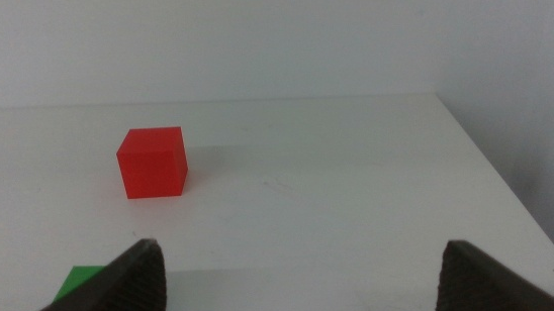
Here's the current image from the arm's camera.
Q1. Work out how far the surface at (x=348, y=46) is from the surface at (x=153, y=32). [cm]
A1. Approximately 26.0 cm

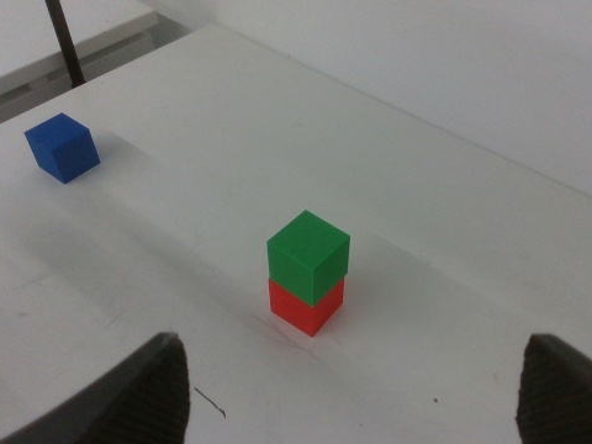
Q2. Work out how far the surface at (x=225, y=358) is from the surface at (x=540, y=247). [cm]
A2. Approximately 35.1 cm

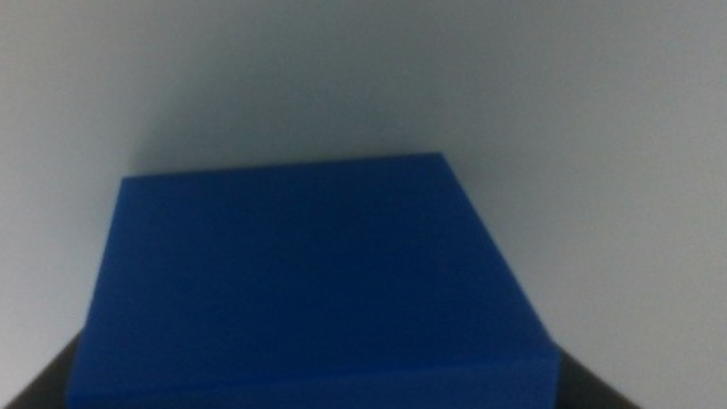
Q3. Work out how far the surface at (x=199, y=100) is from the surface at (x=244, y=274). [cm]
A3. Approximately 3.5 cm

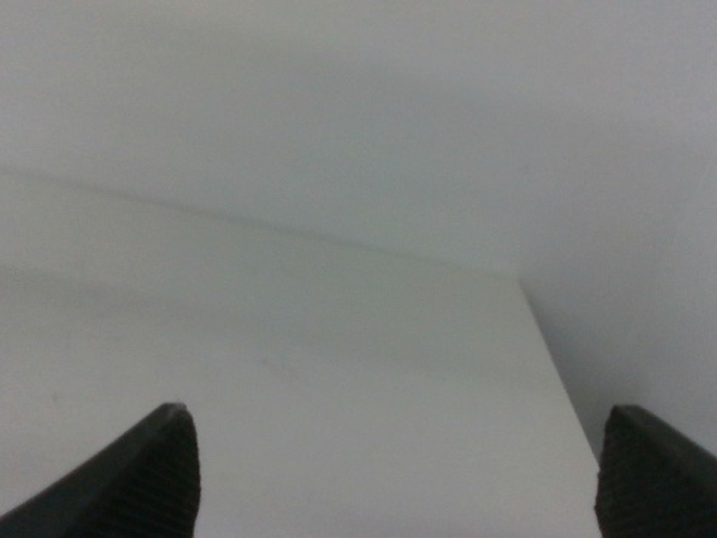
Q4. Work out how far the surface at (x=363, y=420) is from the surface at (x=342, y=201). [cm]
A4. Approximately 27.2 cm

